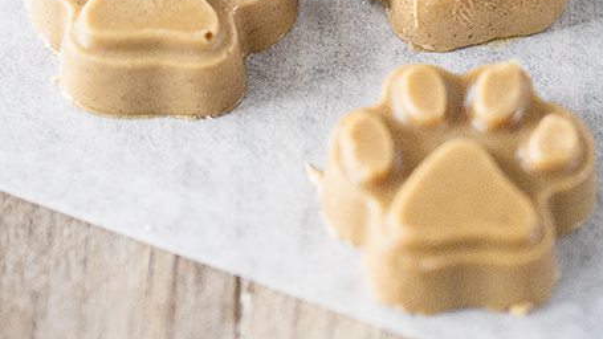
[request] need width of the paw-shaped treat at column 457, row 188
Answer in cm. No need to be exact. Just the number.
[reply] 4
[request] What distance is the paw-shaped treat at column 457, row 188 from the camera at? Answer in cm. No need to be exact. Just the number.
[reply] 33
